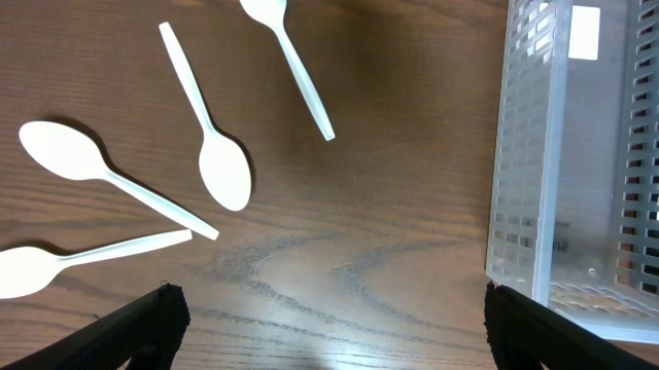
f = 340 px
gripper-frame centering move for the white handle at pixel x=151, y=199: 14.9 centimeters to the left, then 5.9 centimeters down.
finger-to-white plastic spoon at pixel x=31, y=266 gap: 30.2 centimeters.
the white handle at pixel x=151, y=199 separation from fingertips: 23.3 centimeters.
